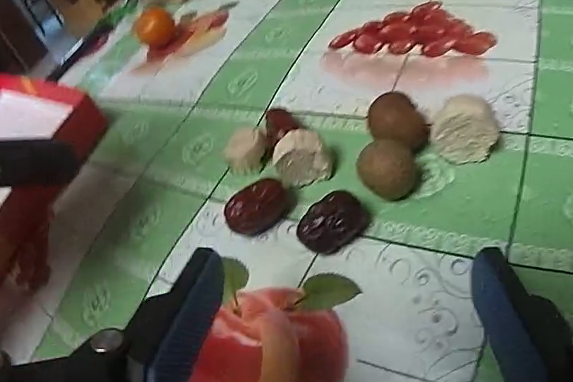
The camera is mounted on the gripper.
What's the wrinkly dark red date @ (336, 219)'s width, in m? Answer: 0.026 meters
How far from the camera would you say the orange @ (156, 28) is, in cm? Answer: 32.0 centimeters
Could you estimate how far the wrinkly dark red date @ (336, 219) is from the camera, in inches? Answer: 6.0 inches
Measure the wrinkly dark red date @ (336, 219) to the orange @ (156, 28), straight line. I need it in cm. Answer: 25.5 centimeters
